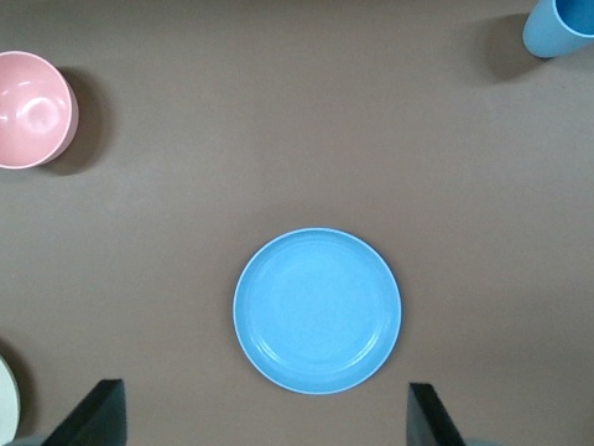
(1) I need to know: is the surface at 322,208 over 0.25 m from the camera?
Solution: Yes.
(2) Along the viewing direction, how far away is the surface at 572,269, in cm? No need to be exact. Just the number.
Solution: 57
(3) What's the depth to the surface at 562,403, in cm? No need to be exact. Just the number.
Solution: 57
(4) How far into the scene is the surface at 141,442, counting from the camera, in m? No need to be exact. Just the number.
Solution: 0.61
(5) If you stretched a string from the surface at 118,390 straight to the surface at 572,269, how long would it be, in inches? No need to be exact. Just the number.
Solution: 23
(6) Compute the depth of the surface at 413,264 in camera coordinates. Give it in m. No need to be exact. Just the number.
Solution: 0.58
